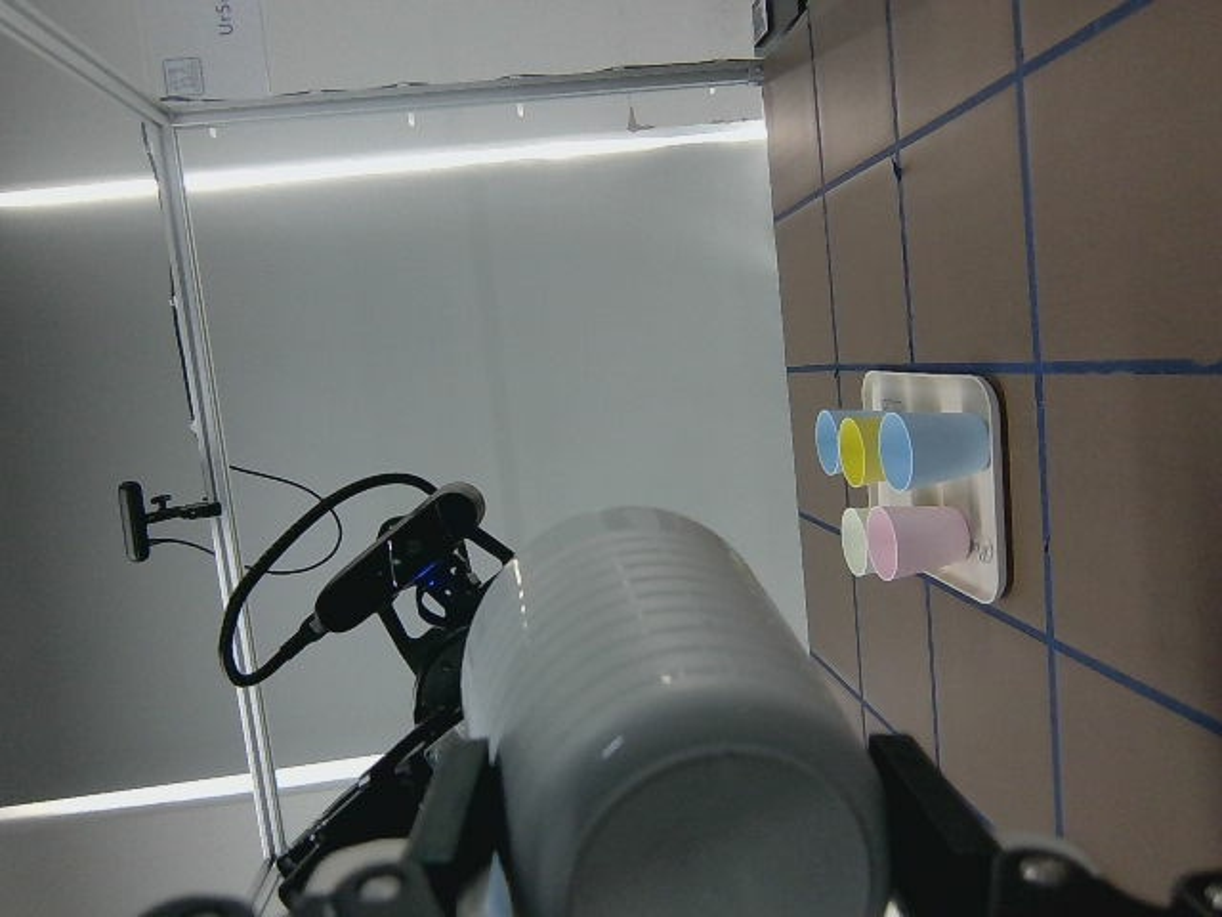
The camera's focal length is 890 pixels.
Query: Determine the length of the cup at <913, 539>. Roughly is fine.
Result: 10 centimetres
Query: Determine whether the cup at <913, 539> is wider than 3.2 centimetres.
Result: yes
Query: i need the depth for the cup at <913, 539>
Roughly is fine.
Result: 87 centimetres
